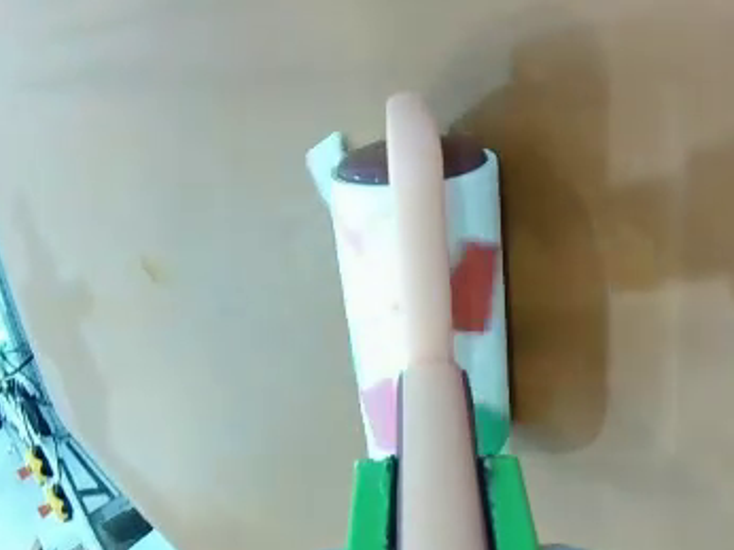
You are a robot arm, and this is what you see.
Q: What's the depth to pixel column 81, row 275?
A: 62.6 cm
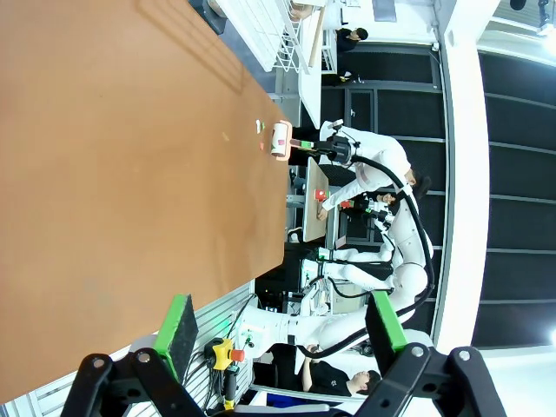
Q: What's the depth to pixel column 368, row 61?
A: 324.9 cm
